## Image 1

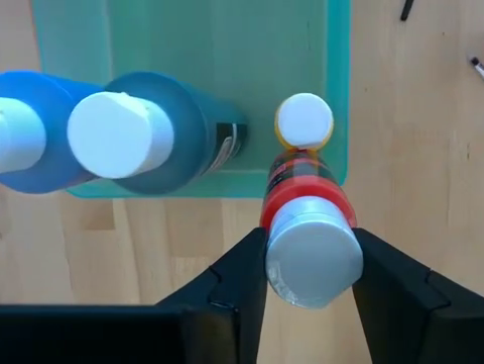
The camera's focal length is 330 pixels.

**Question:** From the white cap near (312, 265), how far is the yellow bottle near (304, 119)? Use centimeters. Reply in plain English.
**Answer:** In the real scene, the white cap near (312, 265) and the yellow bottle near (304, 119) are separated by 9.1 cm, point to point.

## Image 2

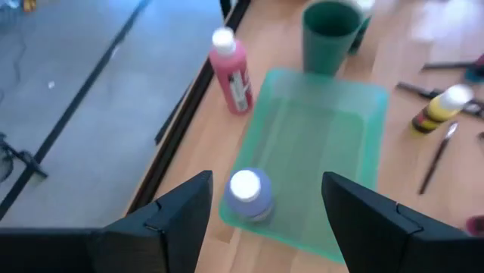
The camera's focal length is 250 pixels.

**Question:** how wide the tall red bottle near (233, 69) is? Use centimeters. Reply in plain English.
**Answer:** The real width of the tall red bottle near (233, 69) is roughly 4.5 cm.

